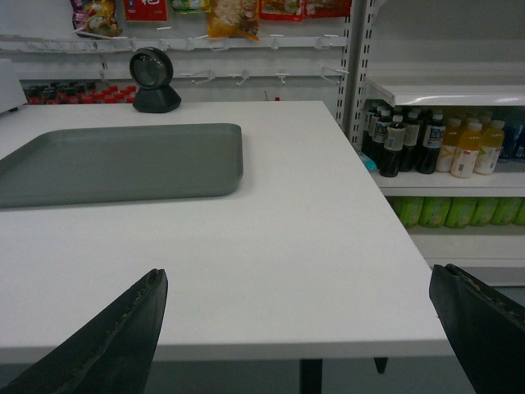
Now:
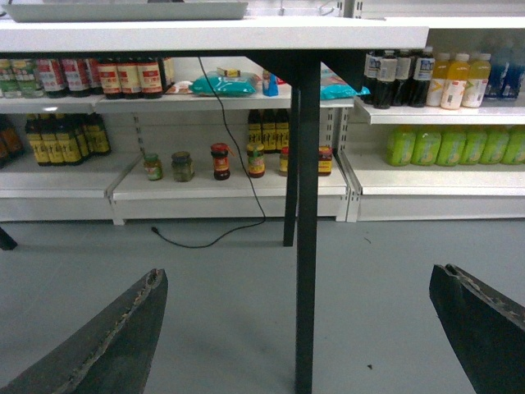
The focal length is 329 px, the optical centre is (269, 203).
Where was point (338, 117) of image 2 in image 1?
hidden
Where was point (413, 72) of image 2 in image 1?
[422, 139]
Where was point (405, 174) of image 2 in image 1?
[415, 239]
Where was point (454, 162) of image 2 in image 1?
[464, 224]
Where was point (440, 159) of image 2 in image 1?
[449, 222]
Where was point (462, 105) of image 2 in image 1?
[473, 172]
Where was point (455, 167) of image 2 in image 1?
[465, 228]
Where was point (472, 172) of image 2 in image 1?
[484, 237]
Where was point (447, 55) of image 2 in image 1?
[458, 121]
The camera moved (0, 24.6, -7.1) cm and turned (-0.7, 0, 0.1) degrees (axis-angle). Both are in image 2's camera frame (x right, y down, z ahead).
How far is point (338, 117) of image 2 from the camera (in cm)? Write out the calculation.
Match in image 1: hidden, so can't triangulate
Depth ≈ 150.5 cm
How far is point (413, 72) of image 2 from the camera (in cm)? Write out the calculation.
Match in image 1: (422, 139)
Lens distortion: small
Corrected for the turn = (422, 139) rotated by (0.7, 0, -0.1) degrees = (422, 135)
Shift in y = 135 - 72 = 63 px
Pixels from centre = 135 - 203 = -68 px
Depth = (focal length * move down - pixels from centre * move ahead) / shift = (329 * 24.6 - (-68) * (-7.1)) / 63 = (8093.4 - 482.8) / 63 = 7610.6 / 63 = 120.8 cm
